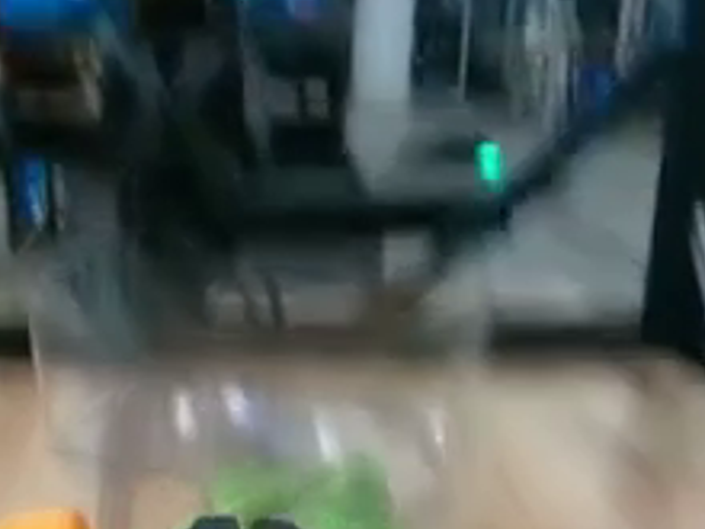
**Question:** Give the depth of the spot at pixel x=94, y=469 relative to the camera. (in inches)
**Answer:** Estimated at 16.6in.

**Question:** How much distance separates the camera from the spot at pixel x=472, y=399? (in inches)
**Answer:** I'd estimate 20.2in.

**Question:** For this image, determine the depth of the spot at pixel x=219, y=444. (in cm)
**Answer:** It's about 45.3cm away.

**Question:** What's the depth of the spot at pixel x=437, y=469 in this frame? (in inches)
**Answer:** The camera is 17.5in from the spot at pixel x=437, y=469.

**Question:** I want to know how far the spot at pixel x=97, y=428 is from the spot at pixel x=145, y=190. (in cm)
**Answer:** Around 11.9cm, point to point.

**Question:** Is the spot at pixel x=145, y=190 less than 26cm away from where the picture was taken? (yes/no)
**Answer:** no

